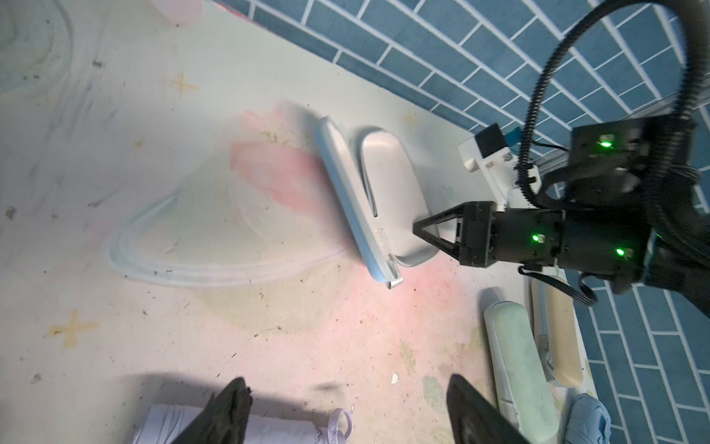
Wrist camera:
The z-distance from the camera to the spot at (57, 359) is 16.5 centimetres.
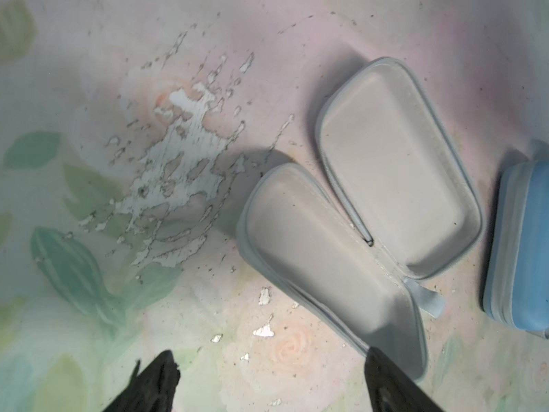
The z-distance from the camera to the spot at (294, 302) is 17.7 centimetres.
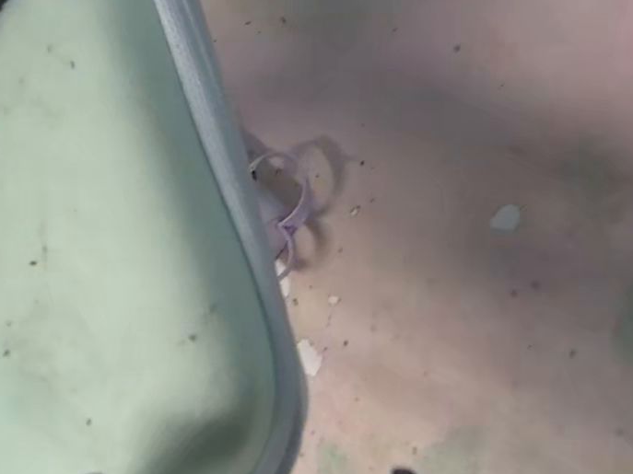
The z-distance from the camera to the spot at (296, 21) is 31.5 centimetres.
